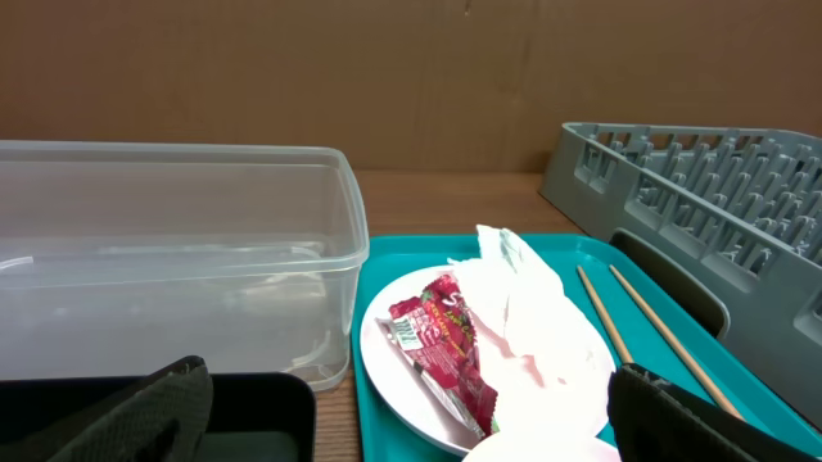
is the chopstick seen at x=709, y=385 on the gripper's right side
Yes.

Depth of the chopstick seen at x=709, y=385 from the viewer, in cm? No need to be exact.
~31cm.

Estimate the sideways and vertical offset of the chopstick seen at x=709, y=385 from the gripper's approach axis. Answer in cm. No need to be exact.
23cm to the right, 17cm down.

